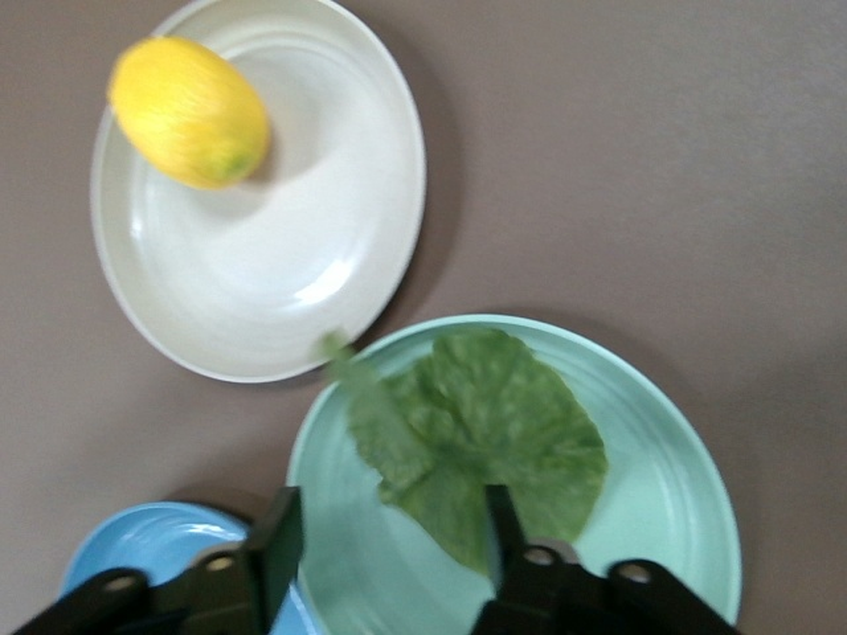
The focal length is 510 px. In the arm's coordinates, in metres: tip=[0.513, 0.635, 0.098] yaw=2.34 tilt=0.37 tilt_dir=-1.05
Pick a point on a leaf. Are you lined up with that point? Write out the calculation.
Leaf: at (478, 416)
Where the gripper would land: (456, 447)
Offset right in the picture ≈ 0.011 m
Offset up in the picture ≈ 0.014 m
Picture right, in the arm's axes = (cos(yaw), sin(yaw)) = (cos(2.34), sin(2.34)) = (-0.696, 0.718)
Picture up, in the arm's axes = (-sin(yaw), cos(yaw)) = (-0.718, -0.696)
Move = offset right * picture right + offset up * picture up = 0.011 * (-0.696, 0.718) + 0.014 * (-0.718, -0.696) = (-0.018, -0.002) m
Goal = tip + move = (0.513, 0.635) + (-0.018, -0.002) = (0.495, 0.633) m
Length of the move = sqrt((-0.018)^2 + (-0.002)^2) = 0.018 m
Lined up (within 0.02 m)? 0.018 < 0.02, so yes
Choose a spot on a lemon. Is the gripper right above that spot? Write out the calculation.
Lemon: at (187, 109)
Where the gripper would land: (456, 447)
Offset right in the picture ≈ -0.110 m
Offset up in the picture ≈ 0.151 m
Picture right, in the arm's axes = (cos(yaw), sin(yaw)) = (cos(2.34), sin(2.34)) = (-0.696, 0.718)
Picture up, in the arm's axes = (-sin(yaw), cos(yaw)) = (-0.718, -0.696)
Move = offset right * picture right + offset up * picture up = -0.110 * (-0.696, 0.718) + 0.151 * (-0.718, -0.696) = (-0.032, -0.184) m
Goal = tip + move = (0.513, 0.635) + (-0.032, -0.184) = (0.481, 0.451) m
Length of the move = sqrt((-0.032)^2 + (-0.184)^2) = 0.187 m
Lined up (within 0.02 m)? 0.187 >= 0.02, so no
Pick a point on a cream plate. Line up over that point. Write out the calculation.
Cream plate: at (233, 278)
Where the gripper would land: (456, 447)
Offset right in the picture ≈ -0.133 m
Offset up in the picture ≈ 0.080 m
Picture right, in the arm's axes = (cos(yaw), sin(yaw)) = (cos(2.34), sin(2.34)) = (-0.696, 0.718)
Picture up, in the arm's axes = (-sin(yaw), cos(yaw)) = (-0.718, -0.696)
Move = offset right * picture right + offset up * picture up = -0.133 * (-0.696, 0.718) + 0.080 * (-0.718, -0.696) = (0.035, -0.151) m
Goal = tip + move = (0.513, 0.635) + (0.035, -0.151) = (0.548, 0.484) m
Length of the move = sqrt(0.035^2 + (-0.151)^2) = 0.155 m
Lined up before the move (within 0.02 m)? 0.155 >= 0.02, so no
